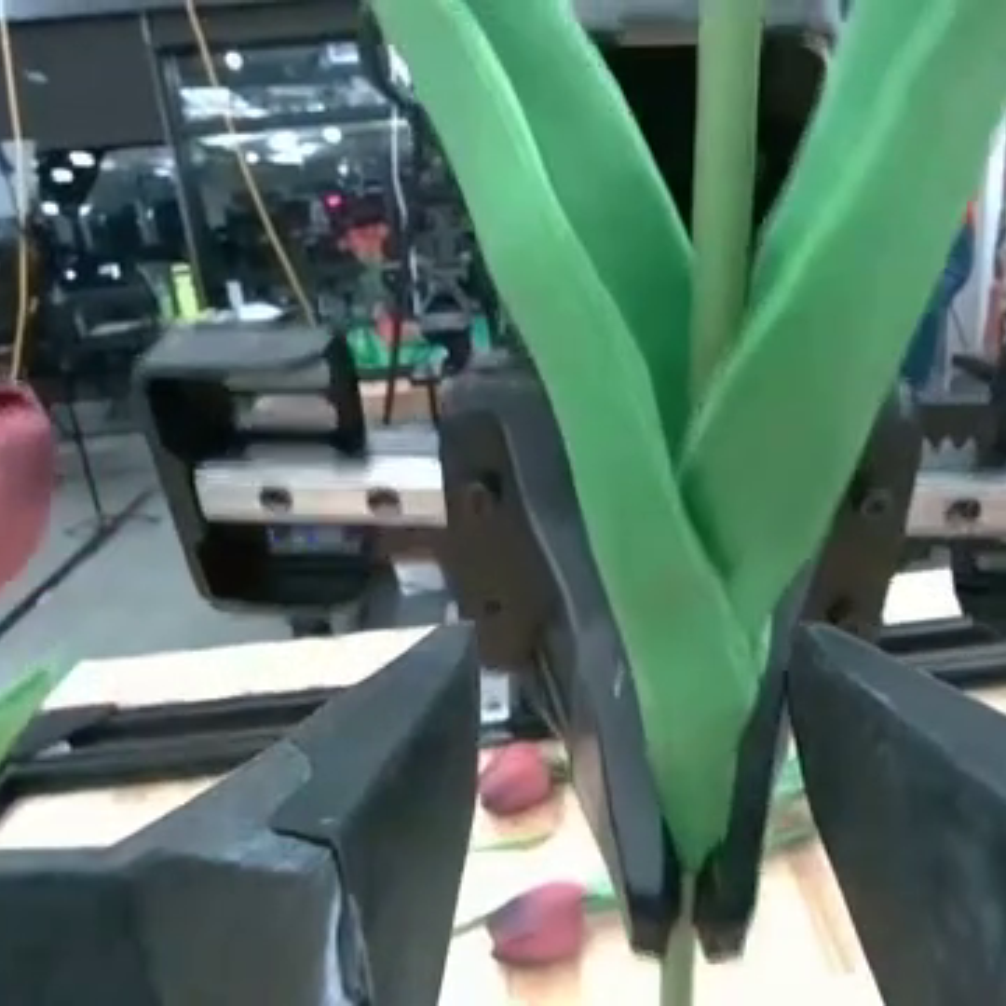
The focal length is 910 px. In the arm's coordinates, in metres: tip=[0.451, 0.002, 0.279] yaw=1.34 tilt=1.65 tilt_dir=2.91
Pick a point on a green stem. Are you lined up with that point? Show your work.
Green stem: pixel (719, 169)
Going straight down, the gripper lands at: (636, 691)
Gap right in the picture ≈ 0.010 m
Gap up in the picture ≈ -0.015 m (as if seen from straight overhead; perspective puts the point's pixel above the landing spot)
Picture right, in the arm's axes = (cos(yaw), sin(yaw)) = (cos(1.34), sin(1.34)) = (0.229, 0.973)
Picture up, in the arm's axes = (-sin(yaw), cos(yaw)) = (-0.973, 0.229)
Move = gap right * picture right + gap up * picture up = 0.010 * (0.229, 0.973) + (-0.015) * (-0.973, 0.229) = (0.017, 0.006) m
Goal = tip + move = (0.451, 0.002) + (0.017, 0.006) = (0.468, 0.008) m
Distance to move = sqrt(0.017^2 + 0.006^2) = 0.018 m
Lined up (within 0.02 m)? 0.018 < 0.02, so yes
